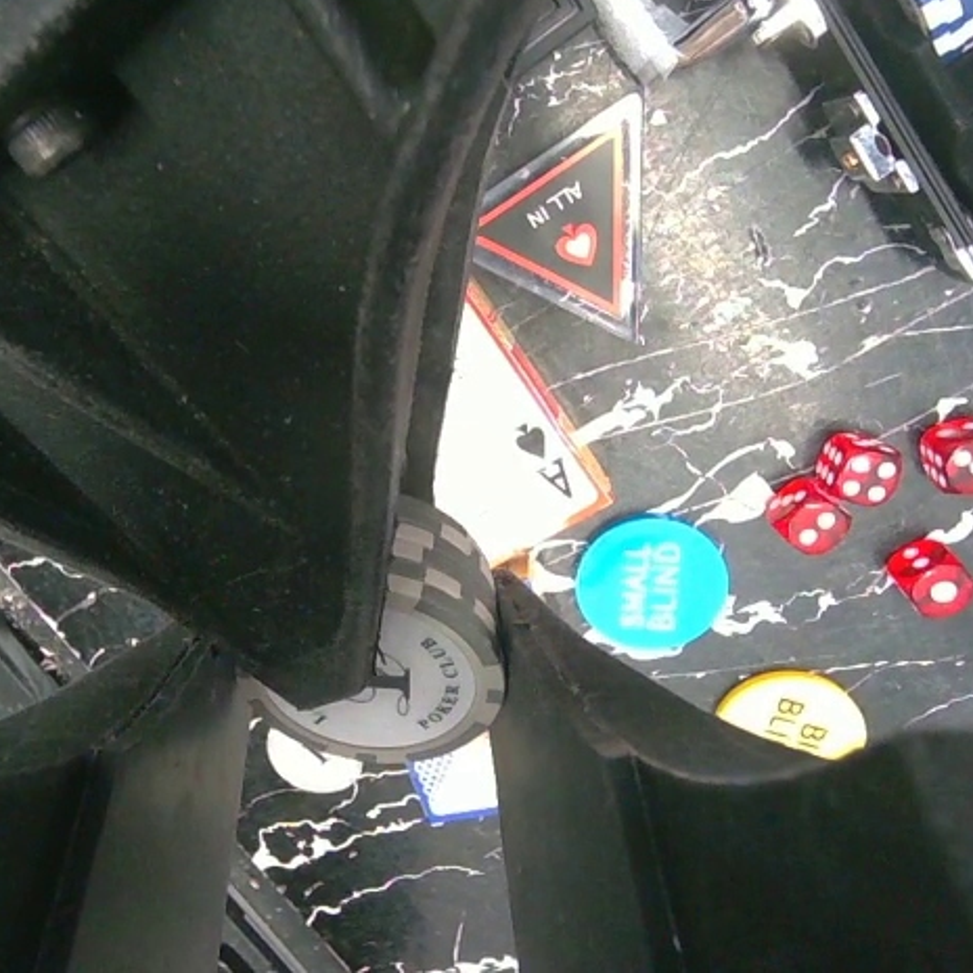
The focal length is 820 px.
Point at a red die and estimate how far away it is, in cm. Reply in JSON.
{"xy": [925, 570], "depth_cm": 24.8}
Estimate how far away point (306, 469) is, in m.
0.084
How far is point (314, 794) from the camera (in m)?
0.342
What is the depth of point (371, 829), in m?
0.344
